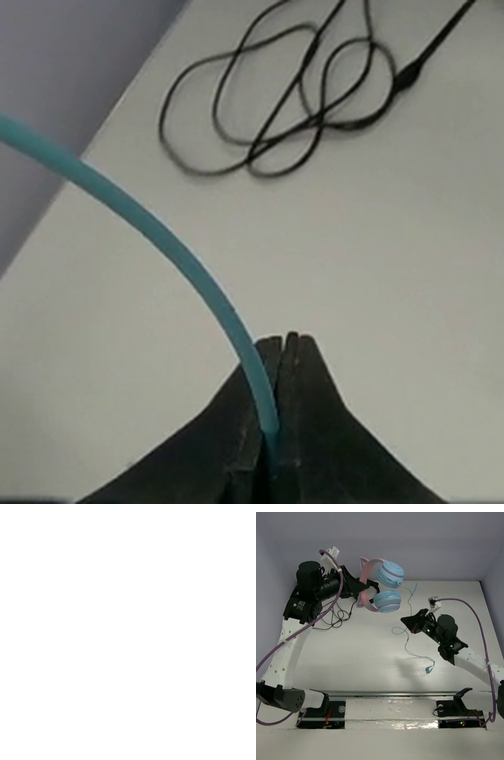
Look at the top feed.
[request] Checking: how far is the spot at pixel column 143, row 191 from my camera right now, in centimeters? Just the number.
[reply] 64.0
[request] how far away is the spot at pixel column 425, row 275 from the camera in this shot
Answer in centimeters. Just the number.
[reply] 42.9
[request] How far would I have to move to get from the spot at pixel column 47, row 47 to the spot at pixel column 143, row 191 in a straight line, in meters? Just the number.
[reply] 0.204
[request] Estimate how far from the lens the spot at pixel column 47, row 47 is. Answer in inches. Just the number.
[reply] 29.6
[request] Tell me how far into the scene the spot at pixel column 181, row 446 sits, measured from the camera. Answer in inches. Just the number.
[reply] 3.8
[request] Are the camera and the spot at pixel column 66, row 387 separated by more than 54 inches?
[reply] Nope
